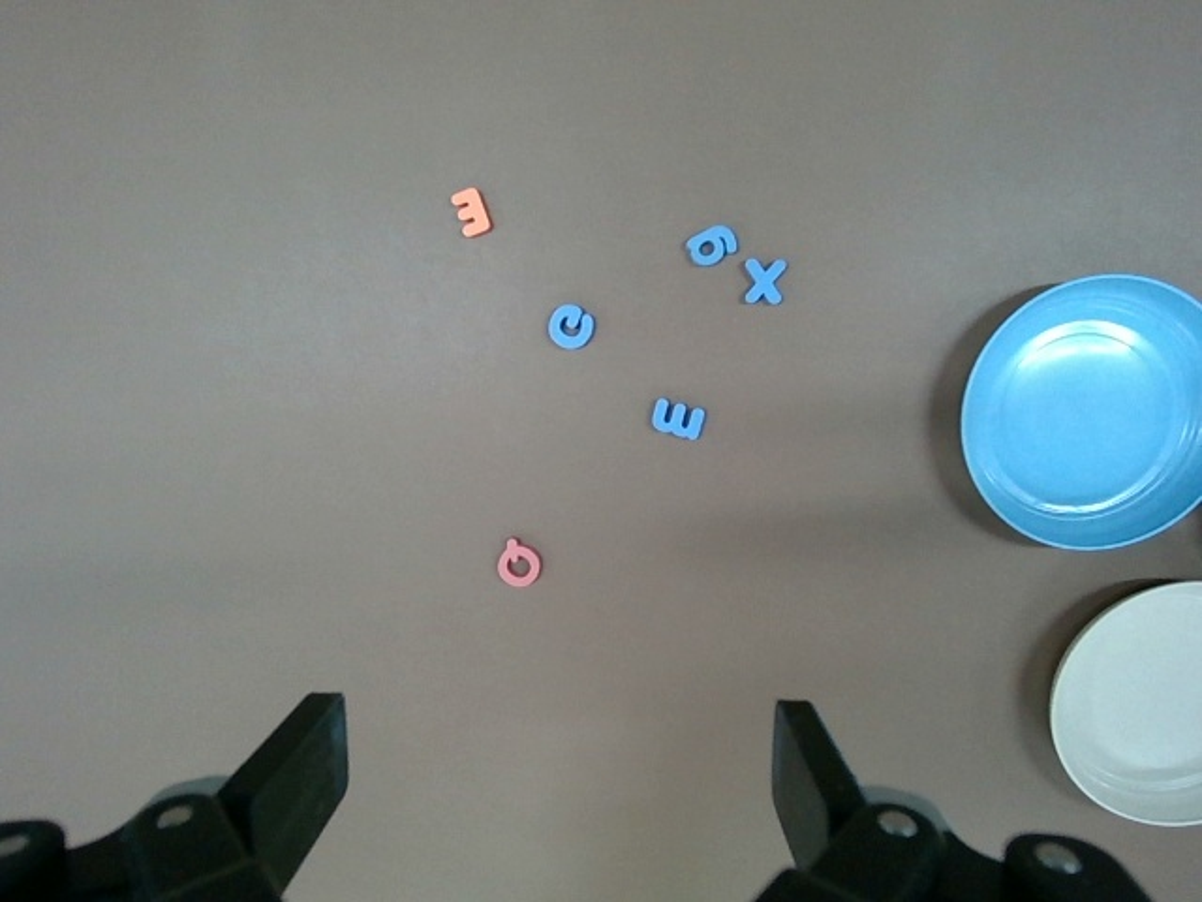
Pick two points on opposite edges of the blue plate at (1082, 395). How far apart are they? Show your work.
Actual size ≈ 19.7 cm
Opposite edges: (1081, 279), (1081, 549)
Apparent size = 549 − 279 = 270 px
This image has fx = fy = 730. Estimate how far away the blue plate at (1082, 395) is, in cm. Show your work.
Depth = focal length × actual size / apparent size = 730 × 19.7 / 270 = 53.3 cm
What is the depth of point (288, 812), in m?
0.12
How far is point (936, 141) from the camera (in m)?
0.52
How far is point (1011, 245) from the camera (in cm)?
52.6
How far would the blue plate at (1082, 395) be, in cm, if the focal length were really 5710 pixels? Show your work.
Depth = focal length × actual size / apparent size = 5710 × 19.7 / 270 = 416.6 cm
